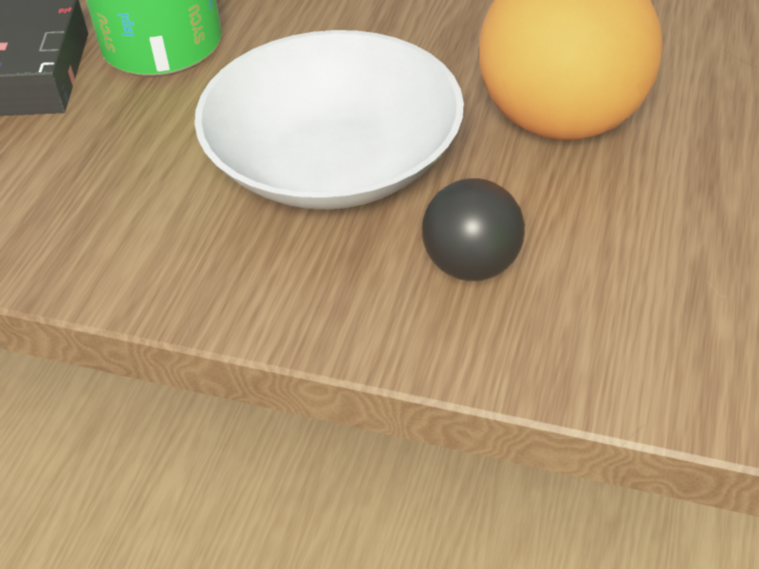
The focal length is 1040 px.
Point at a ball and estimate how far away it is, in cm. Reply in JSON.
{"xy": [472, 229], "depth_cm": 41.3}
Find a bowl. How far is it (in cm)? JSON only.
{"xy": [329, 118], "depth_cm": 51.7}
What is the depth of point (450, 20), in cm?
57.8
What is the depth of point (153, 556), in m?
1.09
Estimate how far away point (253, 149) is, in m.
0.50
